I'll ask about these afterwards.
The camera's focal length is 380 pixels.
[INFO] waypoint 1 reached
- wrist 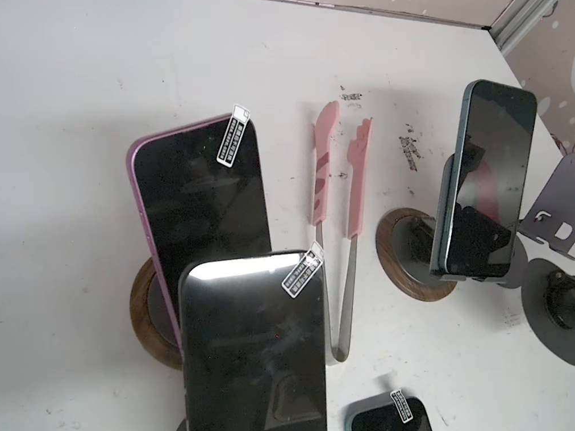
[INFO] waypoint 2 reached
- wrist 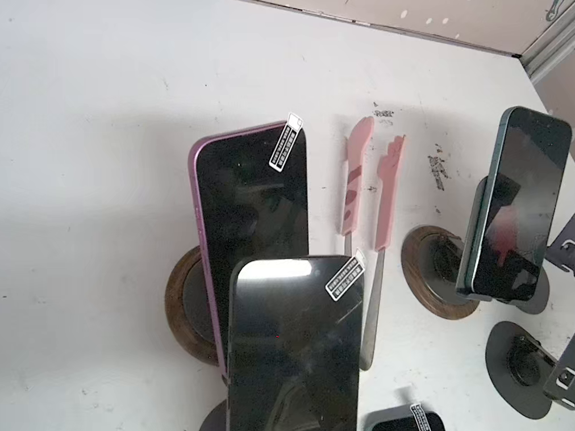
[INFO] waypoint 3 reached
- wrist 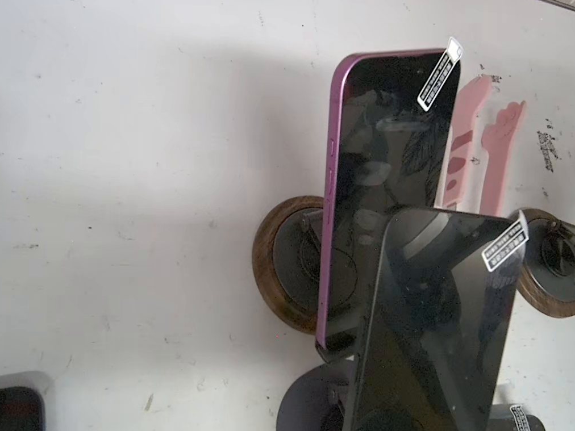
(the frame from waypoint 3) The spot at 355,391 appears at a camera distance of 145 mm.
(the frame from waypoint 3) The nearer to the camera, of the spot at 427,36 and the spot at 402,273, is the spot at 402,273.
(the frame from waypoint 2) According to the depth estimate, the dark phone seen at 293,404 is 183 mm from the camera.
